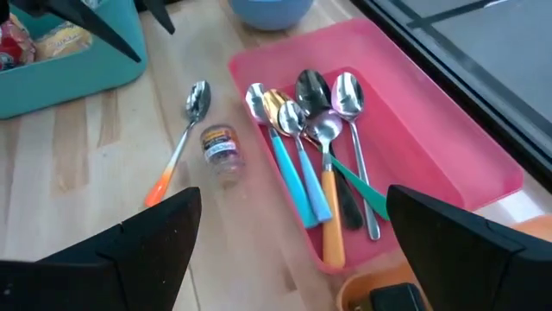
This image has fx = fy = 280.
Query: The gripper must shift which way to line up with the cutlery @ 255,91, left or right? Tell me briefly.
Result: Left.
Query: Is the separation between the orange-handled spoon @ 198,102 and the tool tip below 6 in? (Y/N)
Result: N
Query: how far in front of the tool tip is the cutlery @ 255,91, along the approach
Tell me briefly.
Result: 10.0 in or so.
